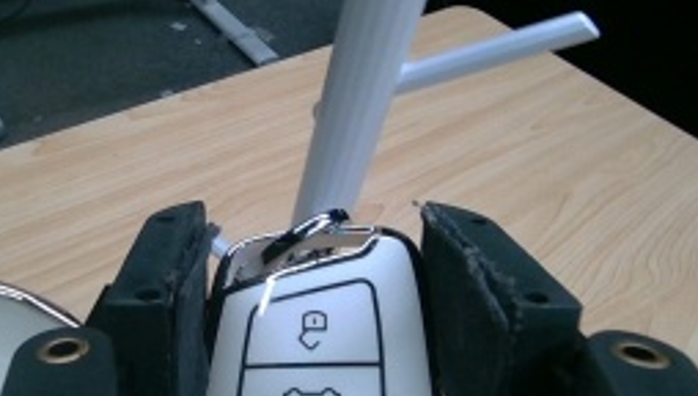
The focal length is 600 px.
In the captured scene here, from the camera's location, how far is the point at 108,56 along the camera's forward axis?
1548mm

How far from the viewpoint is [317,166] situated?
0.608ft

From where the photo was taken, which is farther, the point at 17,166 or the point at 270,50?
the point at 270,50

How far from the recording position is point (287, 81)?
1.615 ft

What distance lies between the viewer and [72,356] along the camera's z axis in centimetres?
6.2

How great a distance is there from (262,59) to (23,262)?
54.27 inches

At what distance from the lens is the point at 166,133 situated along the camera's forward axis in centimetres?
41.9

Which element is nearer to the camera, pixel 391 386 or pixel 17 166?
pixel 391 386

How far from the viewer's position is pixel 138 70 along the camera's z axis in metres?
1.528

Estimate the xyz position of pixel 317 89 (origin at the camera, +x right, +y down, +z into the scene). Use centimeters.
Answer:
(-2.7, -8.8, 49.3)

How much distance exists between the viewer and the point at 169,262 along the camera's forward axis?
0.079 metres

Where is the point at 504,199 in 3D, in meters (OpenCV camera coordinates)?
(0.107, 0.001, 0.441)

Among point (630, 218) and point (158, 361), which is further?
point (630, 218)

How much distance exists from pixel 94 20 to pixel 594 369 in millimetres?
1839

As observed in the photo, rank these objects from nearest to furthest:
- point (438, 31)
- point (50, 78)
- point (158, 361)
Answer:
point (158, 361) → point (438, 31) → point (50, 78)

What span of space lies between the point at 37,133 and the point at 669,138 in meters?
1.237

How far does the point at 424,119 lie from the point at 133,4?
1.545 metres

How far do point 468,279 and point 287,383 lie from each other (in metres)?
0.029

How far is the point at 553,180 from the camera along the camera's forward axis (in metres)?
0.469

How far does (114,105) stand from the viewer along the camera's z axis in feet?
4.626

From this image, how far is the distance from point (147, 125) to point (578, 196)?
31.7 centimetres

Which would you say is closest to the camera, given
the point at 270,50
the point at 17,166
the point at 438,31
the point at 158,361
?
the point at 158,361

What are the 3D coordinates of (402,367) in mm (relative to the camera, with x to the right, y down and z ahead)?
(7, 24, 86)
